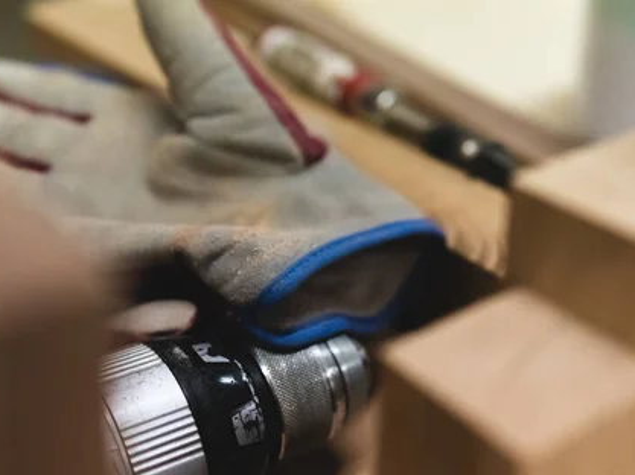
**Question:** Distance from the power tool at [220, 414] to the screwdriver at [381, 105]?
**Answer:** Straight line: 309 millimeters.

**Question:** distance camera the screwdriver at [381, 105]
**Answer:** Close to 948 millimeters.

